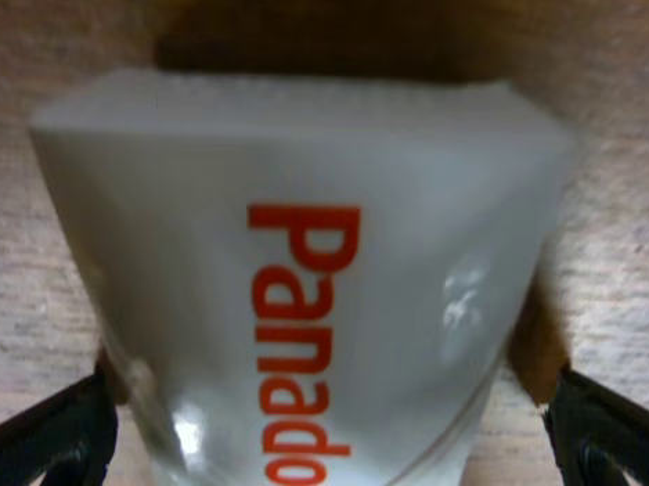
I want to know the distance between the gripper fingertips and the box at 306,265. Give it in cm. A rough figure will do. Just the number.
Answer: 6
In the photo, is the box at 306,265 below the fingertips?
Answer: no
